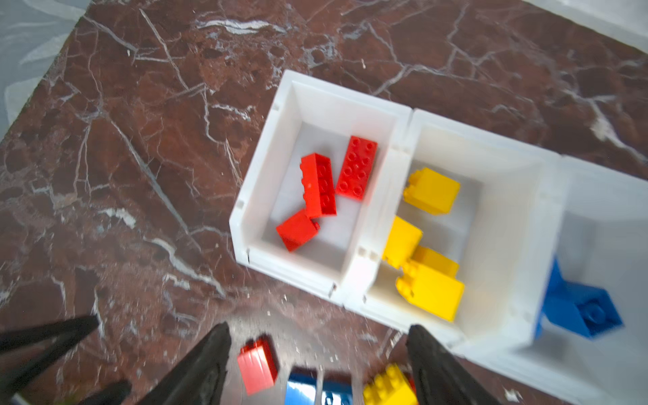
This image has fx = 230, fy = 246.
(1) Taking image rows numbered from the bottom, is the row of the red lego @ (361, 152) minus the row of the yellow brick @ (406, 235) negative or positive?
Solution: positive
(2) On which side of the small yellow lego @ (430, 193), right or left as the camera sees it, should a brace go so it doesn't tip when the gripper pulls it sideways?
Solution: left
